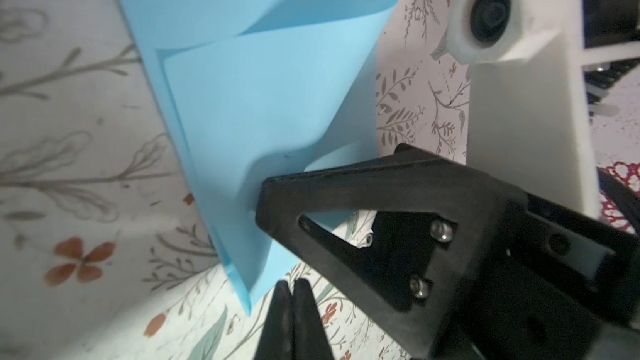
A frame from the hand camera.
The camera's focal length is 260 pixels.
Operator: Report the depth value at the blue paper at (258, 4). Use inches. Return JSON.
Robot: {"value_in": 3.1}
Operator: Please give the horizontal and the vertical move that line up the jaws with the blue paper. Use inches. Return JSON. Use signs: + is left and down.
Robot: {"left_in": 0.4, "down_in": -3.5}
